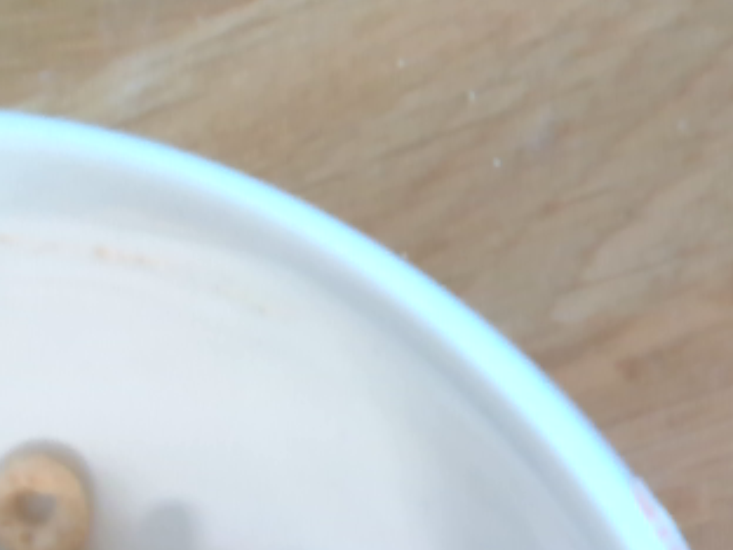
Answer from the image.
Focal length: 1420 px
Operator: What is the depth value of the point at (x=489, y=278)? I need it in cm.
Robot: 16.4
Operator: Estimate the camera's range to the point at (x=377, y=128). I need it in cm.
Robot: 16.9
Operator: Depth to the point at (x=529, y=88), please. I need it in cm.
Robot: 16.5
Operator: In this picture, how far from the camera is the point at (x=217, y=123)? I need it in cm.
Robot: 17.5
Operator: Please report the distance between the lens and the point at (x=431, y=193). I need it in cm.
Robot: 16.7
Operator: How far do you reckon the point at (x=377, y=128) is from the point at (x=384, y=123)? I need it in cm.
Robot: 0.1
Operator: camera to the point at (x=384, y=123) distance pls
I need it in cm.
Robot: 16.9
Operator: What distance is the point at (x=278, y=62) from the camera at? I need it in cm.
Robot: 17.3
